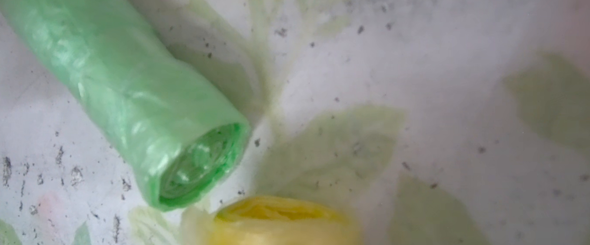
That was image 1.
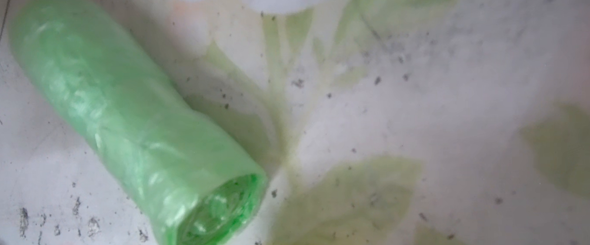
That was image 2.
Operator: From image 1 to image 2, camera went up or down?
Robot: up
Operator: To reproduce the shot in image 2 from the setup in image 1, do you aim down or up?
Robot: up
